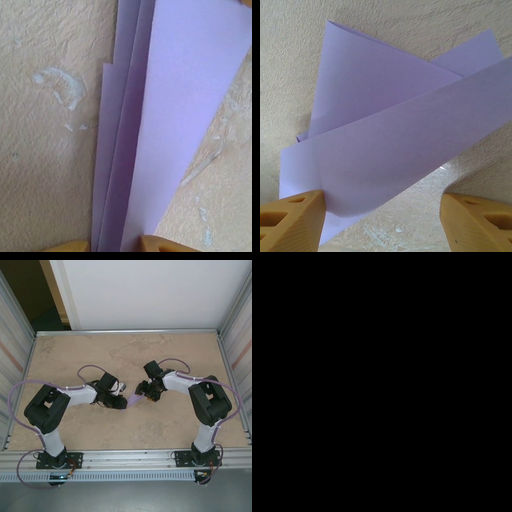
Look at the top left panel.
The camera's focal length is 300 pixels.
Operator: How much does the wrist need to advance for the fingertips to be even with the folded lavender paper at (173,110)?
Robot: The folded lavender paper at (173,110) is 22 mm ahead.
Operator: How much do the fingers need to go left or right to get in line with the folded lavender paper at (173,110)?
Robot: It's 20 mm right.
